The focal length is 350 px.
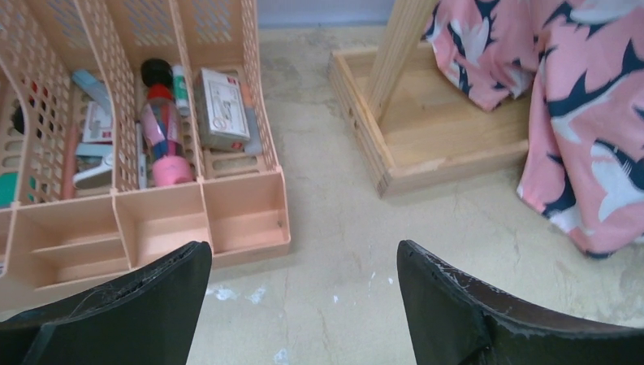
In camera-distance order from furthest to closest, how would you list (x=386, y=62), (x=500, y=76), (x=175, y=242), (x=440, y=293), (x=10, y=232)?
(x=500, y=76), (x=386, y=62), (x=175, y=242), (x=10, y=232), (x=440, y=293)

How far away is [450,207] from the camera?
1.579 feet

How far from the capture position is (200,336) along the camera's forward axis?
0.354 meters

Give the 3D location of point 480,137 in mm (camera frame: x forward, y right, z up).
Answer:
(551, 250, 70)

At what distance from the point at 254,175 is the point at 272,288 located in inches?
5.10

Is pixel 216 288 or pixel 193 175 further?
pixel 193 175

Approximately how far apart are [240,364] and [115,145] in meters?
0.256

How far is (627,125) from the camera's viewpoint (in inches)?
15.31

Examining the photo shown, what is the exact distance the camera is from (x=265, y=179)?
0.368 m

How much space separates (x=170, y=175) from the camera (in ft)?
1.291

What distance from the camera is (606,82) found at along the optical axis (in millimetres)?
427

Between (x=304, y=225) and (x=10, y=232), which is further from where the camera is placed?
(x=304, y=225)

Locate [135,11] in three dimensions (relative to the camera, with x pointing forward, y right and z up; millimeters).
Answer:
(438, -235, 214)

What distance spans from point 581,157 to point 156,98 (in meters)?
0.541

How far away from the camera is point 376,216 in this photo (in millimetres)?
457

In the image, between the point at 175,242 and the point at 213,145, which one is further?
the point at 213,145

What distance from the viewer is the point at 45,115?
0.387 metres

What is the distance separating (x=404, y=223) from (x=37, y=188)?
412mm

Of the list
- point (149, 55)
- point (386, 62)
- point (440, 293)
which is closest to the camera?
point (440, 293)

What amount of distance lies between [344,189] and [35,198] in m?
0.340

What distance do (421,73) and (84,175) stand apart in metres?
0.524

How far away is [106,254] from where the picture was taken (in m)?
0.356

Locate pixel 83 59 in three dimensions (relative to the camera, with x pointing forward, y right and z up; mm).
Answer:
(472, -325, 166)
